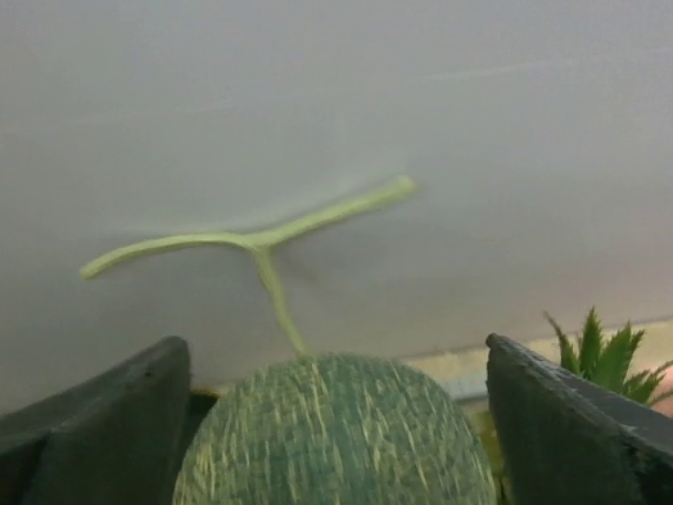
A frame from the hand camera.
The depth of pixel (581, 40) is 7.3 inches.
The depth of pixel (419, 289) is 11.8 inches.
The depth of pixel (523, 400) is 4.7 inches.
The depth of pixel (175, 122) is 7.3 inches.
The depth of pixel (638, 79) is 8.1 inches.
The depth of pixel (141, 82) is 6.7 inches.
